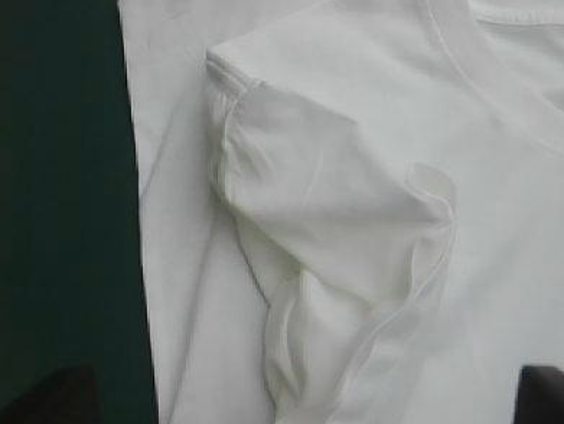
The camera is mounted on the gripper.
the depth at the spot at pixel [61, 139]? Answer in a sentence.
The depth is 346 mm.
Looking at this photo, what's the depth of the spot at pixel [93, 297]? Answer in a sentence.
It's about 327 mm away.
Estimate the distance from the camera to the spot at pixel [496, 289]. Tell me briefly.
336 mm from the camera.
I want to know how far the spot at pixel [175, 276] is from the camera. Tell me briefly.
Looks like 331 mm.
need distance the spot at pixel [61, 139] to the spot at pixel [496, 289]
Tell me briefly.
Best guess: 219 mm.
